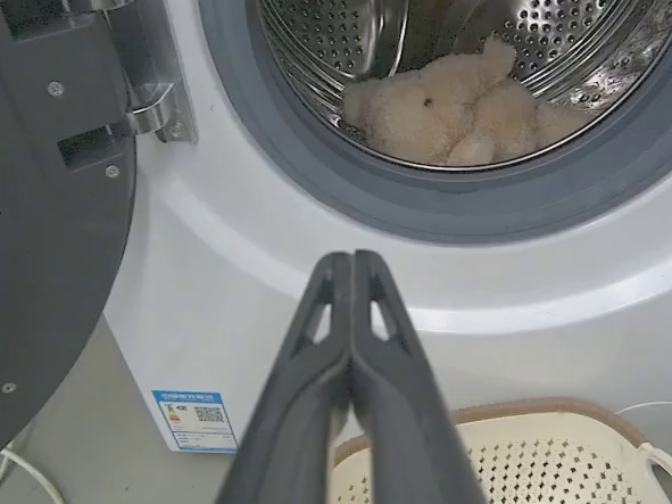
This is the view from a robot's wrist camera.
**Question:** Need the closer of the surface at 517,284 and the surface at 431,104 to the camera.
**Answer:** The surface at 517,284.

**Question:** What's the depth of the surface at 77,39 in this frame in millimetres?
**Answer:** 307 mm.

**Question:** Give me the range from the camera to the plush at 449,116. [millimetres]
**Answer:** 554 mm.

**Question:** What's the z-distance of the surface at 628,178 from the camera in millimetres?
**Answer:** 384 mm.

**Question:** Using depth, how far is the plush at 449,116 from the surface at 517,284 in millimetres?
**Answer:** 196 mm.

**Question:** depth of the surface at 629,274
[millimetres]
**Answer:** 429 mm.

